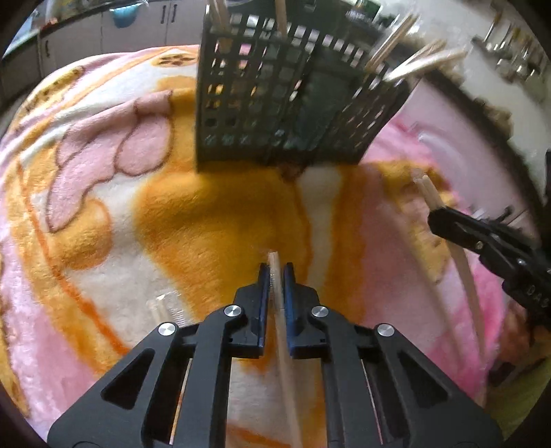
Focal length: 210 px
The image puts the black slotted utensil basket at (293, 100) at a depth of 134mm.
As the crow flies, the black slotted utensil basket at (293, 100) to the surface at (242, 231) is 99mm.
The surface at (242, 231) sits 142mm from the camera.
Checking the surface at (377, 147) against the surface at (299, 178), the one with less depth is the surface at (299, 178).
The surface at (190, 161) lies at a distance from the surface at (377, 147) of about 248mm.
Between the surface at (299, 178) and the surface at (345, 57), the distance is 143mm.
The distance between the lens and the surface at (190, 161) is 160mm.
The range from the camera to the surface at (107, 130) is 150mm.
